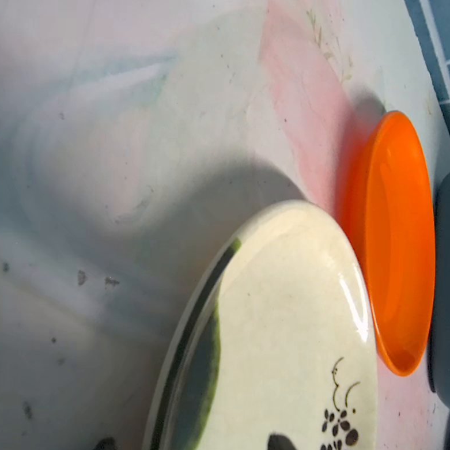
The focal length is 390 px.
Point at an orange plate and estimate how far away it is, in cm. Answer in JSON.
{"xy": [388, 225], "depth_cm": 26.1}
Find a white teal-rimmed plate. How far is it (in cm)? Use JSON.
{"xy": [269, 365], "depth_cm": 14.9}
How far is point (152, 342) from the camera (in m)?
0.110
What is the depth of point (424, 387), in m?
0.339
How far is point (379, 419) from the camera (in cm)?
25.1
